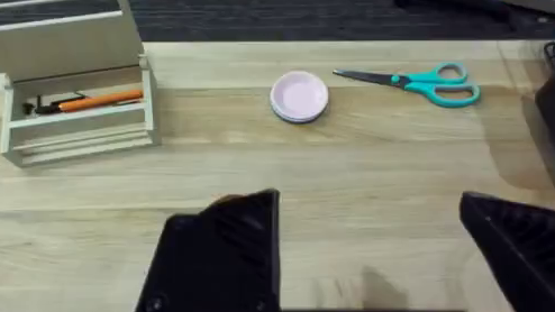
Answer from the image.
pixel <27, 79> z distance from camera: 55.1 cm.
relative depth pixel <137, 158> wrt pixel <125, 290>: 7.8 cm.
distance from camera to pixel <444, 23>: 185.4 cm.
viewer distance to pixel <103, 196>: 52.3 cm.
depth reading for pixel <435, 273>: 48.0 cm.
pixel <183, 45> depth (from camera): 63.6 cm.
